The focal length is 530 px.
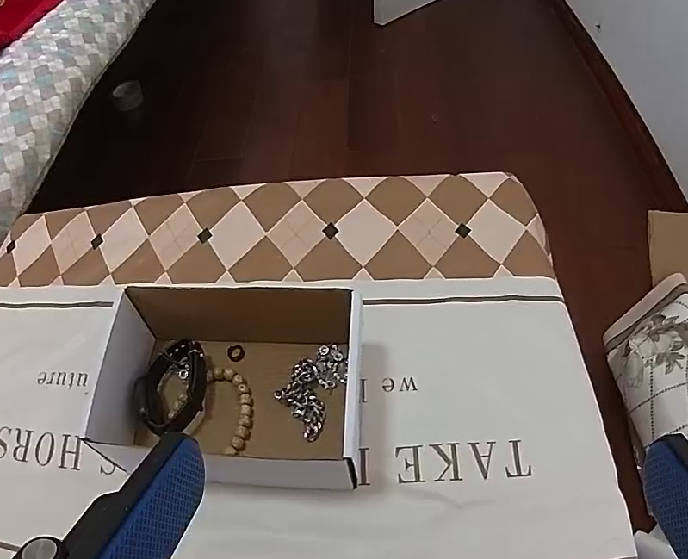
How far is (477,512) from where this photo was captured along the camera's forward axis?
0.329 m

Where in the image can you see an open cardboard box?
(108, 380)

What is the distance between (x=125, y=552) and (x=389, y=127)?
4.158 ft

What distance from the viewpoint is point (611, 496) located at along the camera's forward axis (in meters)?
0.323

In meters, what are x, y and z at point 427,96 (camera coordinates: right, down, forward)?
(0.212, -0.488, 1.341)

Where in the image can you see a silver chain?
(309,384)

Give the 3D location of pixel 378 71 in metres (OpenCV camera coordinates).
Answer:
(0.085, -0.589, 1.423)

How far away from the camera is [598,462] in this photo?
34.0cm

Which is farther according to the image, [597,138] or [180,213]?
[597,138]

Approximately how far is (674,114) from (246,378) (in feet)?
3.592

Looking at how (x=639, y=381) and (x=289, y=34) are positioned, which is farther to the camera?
(x=289, y=34)

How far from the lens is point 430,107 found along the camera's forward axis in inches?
51.52

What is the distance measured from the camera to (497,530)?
1.048 ft

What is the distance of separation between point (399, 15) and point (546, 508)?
1.646m

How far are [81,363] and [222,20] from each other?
1625 millimetres

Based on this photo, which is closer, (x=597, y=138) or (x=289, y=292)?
(x=289, y=292)

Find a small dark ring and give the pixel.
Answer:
[235,354]

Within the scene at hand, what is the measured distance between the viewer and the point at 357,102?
1335 millimetres

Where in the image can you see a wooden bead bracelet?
[245,410]

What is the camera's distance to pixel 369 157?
120.9cm

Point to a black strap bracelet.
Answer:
(164, 389)

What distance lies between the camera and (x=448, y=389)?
0.385 m
